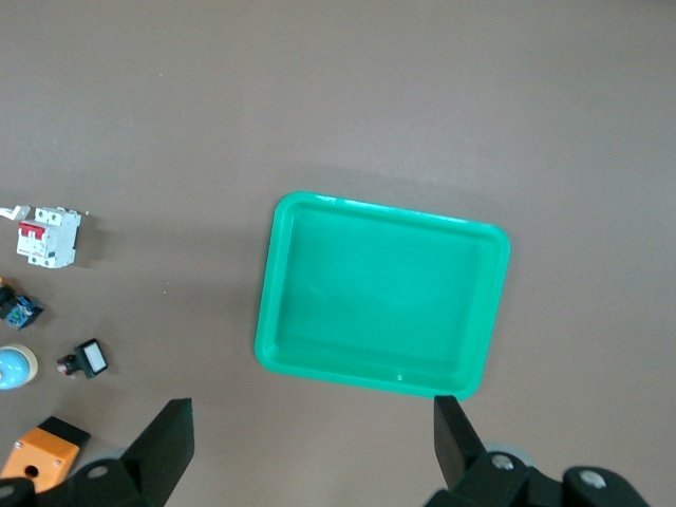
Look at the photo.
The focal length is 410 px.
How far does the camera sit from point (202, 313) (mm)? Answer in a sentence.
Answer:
Point (202, 313) appears at a camera distance of 611 mm.
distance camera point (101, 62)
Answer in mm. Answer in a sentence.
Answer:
The distance from the camera to point (101, 62) is 561 mm.
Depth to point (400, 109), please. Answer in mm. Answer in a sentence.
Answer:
The camera's distance to point (400, 109) comes out to 569 mm.
